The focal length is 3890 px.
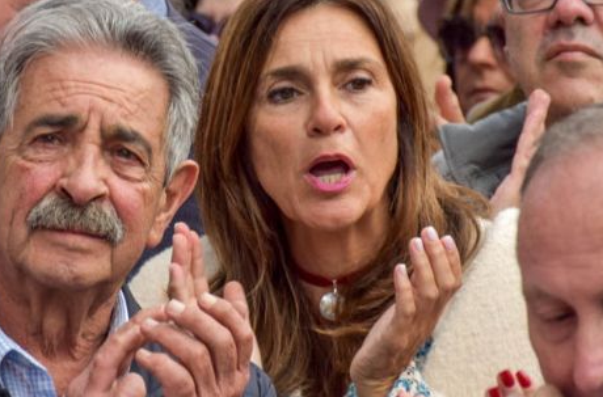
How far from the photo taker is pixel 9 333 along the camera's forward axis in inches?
295

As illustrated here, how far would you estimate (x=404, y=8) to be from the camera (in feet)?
53.9

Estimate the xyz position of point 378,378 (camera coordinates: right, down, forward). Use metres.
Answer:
(0.15, 0.36, 7.86)

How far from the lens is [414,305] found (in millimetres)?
7806

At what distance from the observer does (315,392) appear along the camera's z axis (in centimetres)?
840

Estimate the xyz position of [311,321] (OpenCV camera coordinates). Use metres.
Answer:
(0.02, 0.27, 8.68)

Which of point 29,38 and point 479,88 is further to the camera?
point 479,88

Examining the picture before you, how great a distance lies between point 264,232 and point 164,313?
2.08 metres

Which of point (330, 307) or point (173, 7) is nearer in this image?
point (330, 307)

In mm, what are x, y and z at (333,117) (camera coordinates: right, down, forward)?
(73, -185, 8846)

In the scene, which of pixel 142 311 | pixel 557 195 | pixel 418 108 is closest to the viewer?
pixel 557 195

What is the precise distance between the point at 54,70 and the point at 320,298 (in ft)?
3.74

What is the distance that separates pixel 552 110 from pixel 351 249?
1198 mm

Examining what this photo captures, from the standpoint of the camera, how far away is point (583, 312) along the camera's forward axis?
5824mm

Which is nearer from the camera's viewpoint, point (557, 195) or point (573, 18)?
point (557, 195)

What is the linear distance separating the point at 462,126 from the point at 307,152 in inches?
44.7

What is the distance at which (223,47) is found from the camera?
919 centimetres

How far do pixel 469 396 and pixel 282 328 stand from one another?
0.75m

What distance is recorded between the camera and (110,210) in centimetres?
763

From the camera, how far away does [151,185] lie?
25.9ft

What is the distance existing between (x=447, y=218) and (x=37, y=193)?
146cm

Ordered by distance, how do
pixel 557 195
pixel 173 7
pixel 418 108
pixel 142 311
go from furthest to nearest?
pixel 173 7
pixel 418 108
pixel 142 311
pixel 557 195

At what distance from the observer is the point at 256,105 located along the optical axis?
911 cm
